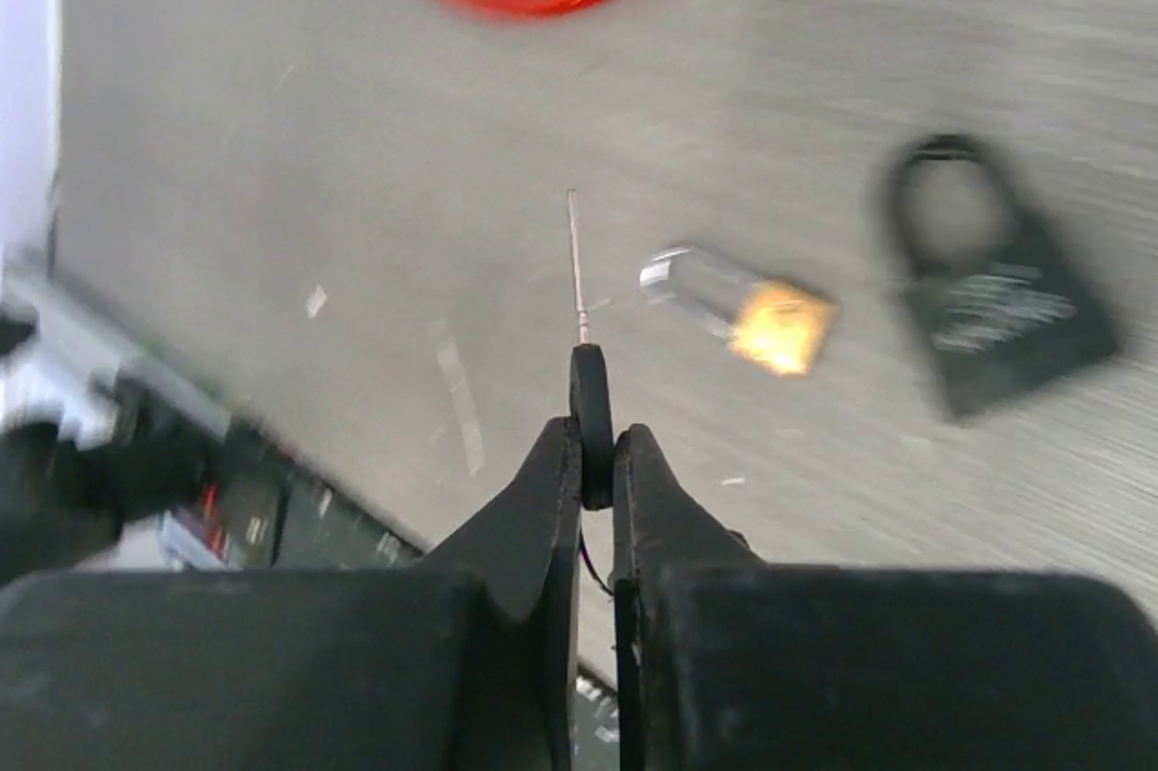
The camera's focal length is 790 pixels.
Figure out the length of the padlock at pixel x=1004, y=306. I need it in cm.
About 8.9 cm
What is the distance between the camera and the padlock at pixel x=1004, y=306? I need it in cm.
About 23.5 cm
